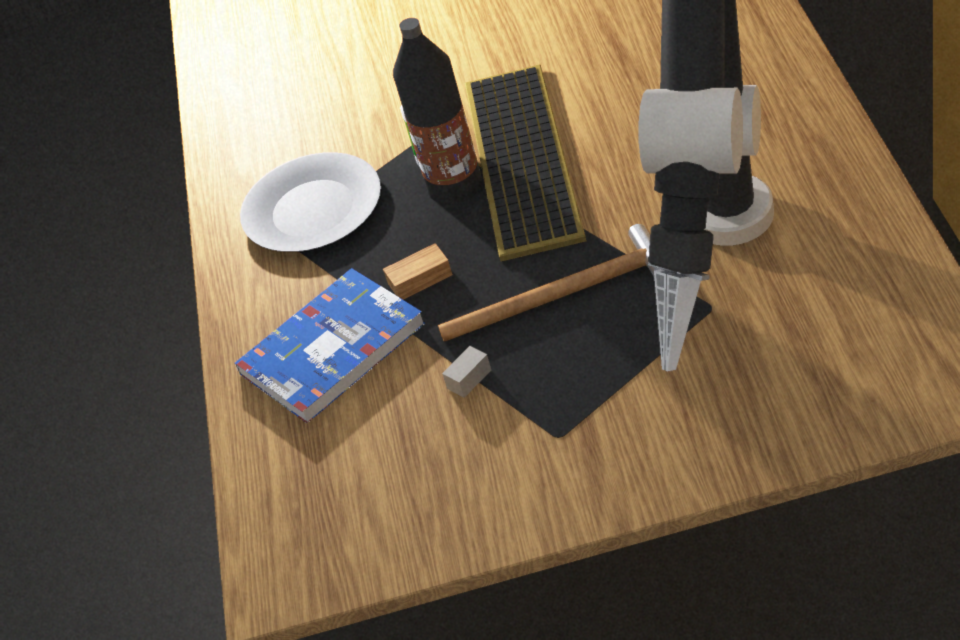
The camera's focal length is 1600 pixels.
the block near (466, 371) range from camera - 2.18 m
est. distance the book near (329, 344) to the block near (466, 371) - 0.22 m
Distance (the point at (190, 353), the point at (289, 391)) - 1.46 m
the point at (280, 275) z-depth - 2.44 m
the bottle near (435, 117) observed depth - 2.35 m
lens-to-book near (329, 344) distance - 2.28 m
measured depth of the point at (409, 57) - 2.30 m
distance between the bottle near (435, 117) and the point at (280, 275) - 0.34 m
